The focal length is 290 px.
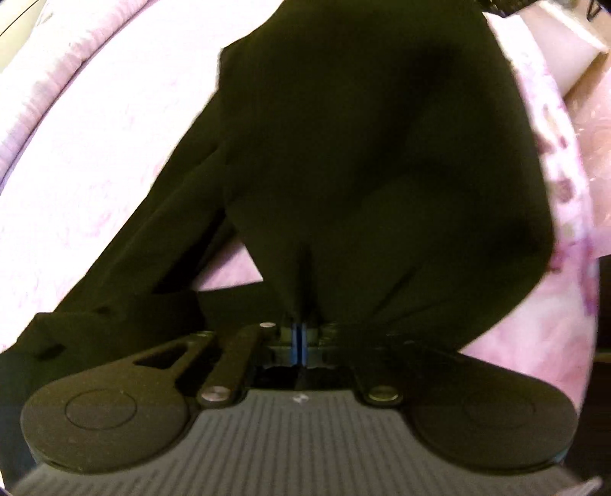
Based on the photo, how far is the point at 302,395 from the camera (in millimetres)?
61

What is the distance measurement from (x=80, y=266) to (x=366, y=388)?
0.30 meters

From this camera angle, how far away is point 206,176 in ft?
0.57

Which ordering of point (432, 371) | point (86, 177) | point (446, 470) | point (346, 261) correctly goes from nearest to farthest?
point (446, 470), point (432, 371), point (346, 261), point (86, 177)

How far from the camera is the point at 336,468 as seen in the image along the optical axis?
3.9 centimetres

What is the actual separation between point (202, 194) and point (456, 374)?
17.1 cm

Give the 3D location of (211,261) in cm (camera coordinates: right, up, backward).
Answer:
(-6.4, -0.8, -19.0)

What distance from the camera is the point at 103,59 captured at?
31.0 cm

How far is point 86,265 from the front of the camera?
0.751ft

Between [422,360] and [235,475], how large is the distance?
0.06 metres

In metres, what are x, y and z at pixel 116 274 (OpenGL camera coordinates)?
(-0.144, -0.020, -0.182)

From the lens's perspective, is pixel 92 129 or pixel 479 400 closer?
pixel 479 400

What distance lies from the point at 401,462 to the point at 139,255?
0.20 metres

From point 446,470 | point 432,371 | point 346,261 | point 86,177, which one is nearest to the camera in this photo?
point 446,470

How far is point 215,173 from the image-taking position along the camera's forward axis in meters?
0.17

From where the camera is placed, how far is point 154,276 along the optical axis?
0.18 m

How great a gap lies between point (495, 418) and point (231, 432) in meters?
0.06

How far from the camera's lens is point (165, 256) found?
17.9 cm

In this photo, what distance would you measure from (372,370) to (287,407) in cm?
2.6

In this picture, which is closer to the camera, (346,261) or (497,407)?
(497,407)

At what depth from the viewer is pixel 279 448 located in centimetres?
4.4

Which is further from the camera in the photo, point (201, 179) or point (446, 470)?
point (201, 179)

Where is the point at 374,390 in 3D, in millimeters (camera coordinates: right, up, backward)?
(16, -34, -60)
